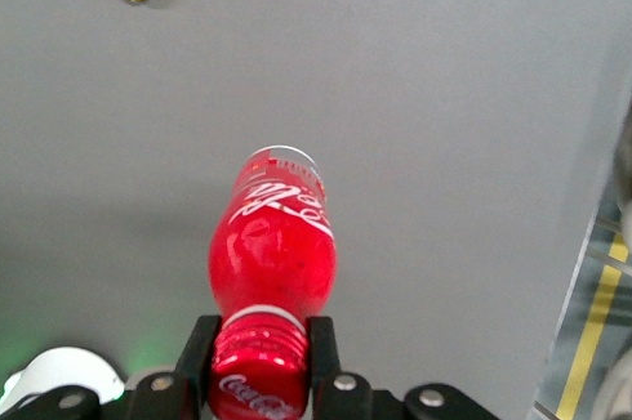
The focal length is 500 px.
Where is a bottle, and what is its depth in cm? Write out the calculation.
Position in the image: (274, 245)
Edges: (211, 290), (329, 291)
Size in pixels = sqrt((329 - 211)**2 + (291 - 290)**2) = 118 px
Physical size ~ 3.8 cm
Depth = focal length * physical size / size in pixels = 500 * 3.8 / 118 = 16.1 cm
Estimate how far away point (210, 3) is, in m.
0.598
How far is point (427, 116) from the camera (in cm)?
63.0
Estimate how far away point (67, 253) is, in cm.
67.5
